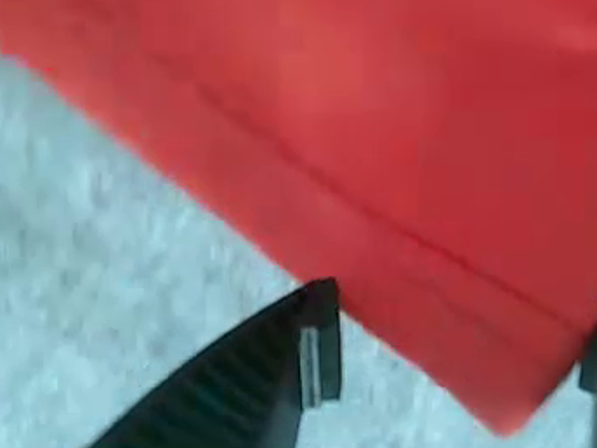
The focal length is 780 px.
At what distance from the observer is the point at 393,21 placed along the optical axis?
5.30 inches

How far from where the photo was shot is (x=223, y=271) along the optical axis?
0.573 ft

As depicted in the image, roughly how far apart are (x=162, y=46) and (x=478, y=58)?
5.6 cm

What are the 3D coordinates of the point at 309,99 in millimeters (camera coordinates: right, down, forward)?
(2, -23, 142)

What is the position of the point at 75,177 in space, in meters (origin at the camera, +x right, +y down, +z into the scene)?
(-0.044, -0.009, 0.161)

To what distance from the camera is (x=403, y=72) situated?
0.138 m

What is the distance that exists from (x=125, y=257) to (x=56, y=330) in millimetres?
24

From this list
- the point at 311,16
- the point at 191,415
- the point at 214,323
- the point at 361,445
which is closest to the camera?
the point at 191,415

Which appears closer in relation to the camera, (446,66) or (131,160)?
(446,66)

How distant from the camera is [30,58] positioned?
5.80 inches

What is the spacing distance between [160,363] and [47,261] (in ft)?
0.116

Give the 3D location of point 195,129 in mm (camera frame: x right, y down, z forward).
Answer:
(-19, -17, 146)

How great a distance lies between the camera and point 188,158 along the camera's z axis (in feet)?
0.488

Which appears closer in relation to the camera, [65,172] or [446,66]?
[446,66]

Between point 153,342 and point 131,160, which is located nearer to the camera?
point 131,160

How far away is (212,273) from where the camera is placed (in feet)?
0.572

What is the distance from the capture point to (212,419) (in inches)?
3.96

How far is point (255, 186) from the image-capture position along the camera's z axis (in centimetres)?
15.0

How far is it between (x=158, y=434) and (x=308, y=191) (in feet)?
0.207

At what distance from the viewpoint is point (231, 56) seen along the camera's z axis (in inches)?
5.50

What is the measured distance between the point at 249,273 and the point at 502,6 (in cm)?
8.0

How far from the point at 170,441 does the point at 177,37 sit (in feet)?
0.236

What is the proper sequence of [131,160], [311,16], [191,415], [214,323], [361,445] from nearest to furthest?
1. [191,415]
2. [311,16]
3. [131,160]
4. [214,323]
5. [361,445]
